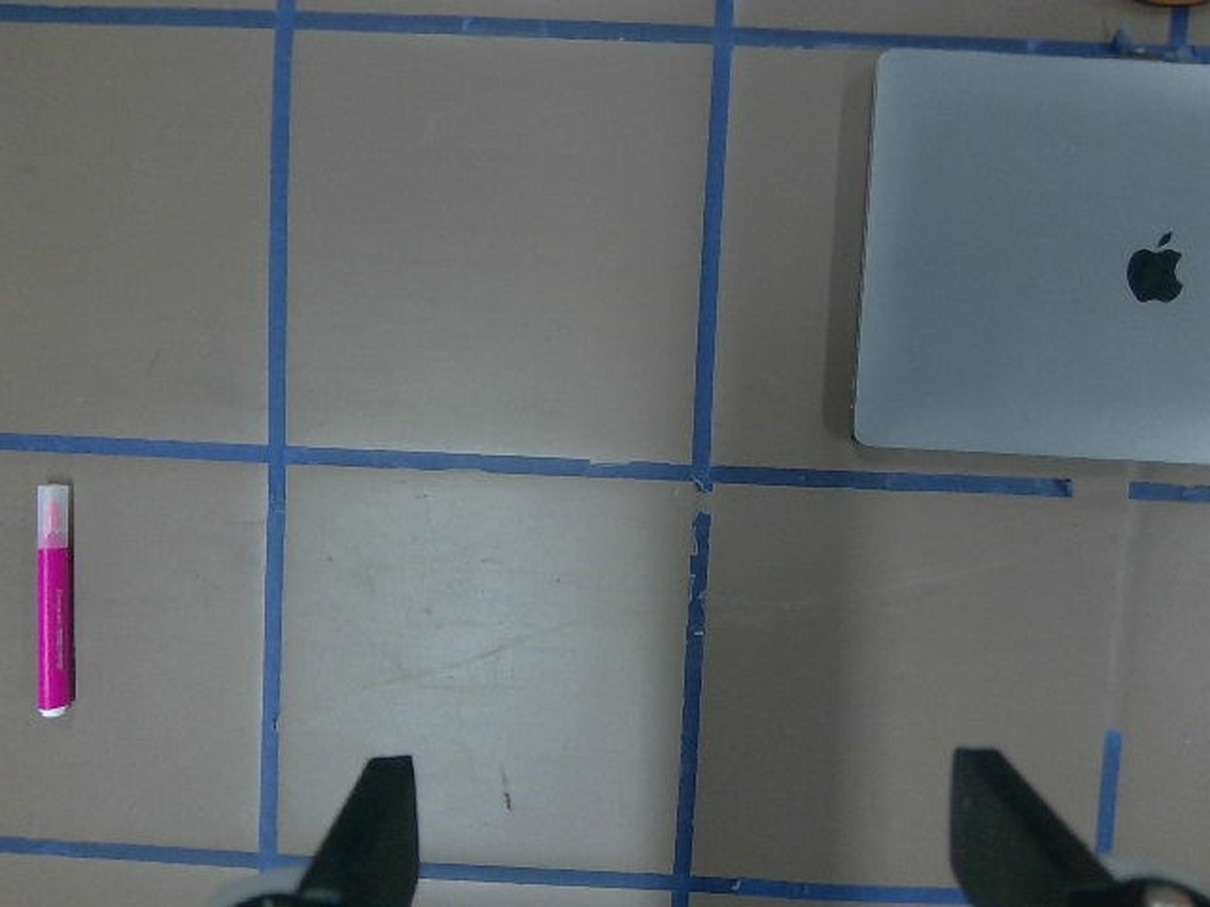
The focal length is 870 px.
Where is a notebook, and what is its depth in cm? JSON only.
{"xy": [1035, 273], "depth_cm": 47.0}
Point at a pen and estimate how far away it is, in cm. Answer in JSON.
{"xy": [57, 650], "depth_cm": 49.4}
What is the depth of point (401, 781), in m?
0.14
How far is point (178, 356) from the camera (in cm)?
48.9
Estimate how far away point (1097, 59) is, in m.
0.46
